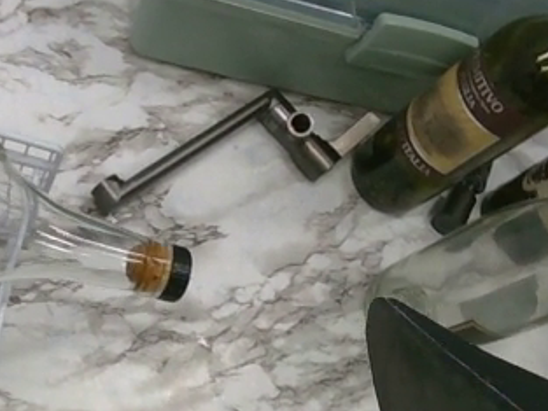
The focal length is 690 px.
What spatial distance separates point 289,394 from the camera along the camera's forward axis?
50.9 cm

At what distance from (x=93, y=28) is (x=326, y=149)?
21.7cm

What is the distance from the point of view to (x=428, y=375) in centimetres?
11.5

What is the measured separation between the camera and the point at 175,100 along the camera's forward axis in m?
0.57

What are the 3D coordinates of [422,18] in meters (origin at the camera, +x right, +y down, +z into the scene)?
(0.111, -0.141, 0.537)

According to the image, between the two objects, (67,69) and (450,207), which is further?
(450,207)

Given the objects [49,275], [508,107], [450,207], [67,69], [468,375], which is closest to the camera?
[468,375]

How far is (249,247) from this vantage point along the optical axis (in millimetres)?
543

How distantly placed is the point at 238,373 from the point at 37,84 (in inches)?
10.50

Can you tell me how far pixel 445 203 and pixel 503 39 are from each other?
0.19 metres

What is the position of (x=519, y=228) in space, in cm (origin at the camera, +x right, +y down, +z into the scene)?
(15.2, 1.5, 44.8)

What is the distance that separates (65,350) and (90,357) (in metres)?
0.02

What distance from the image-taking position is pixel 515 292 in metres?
0.45

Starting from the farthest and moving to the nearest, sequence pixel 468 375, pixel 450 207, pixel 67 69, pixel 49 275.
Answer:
pixel 450 207, pixel 67 69, pixel 49 275, pixel 468 375

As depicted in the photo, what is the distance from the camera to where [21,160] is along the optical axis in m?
0.48

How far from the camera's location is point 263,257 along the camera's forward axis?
1.786 feet

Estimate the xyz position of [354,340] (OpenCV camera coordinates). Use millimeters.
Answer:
(63, 107, 552)

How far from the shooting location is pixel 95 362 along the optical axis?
0.45 m

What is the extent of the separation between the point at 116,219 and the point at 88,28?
0.557 ft

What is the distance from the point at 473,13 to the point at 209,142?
0.725 feet

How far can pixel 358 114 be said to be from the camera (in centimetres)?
64.4

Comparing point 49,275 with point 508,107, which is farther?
point 508,107

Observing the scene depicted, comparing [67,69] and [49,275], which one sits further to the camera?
[67,69]
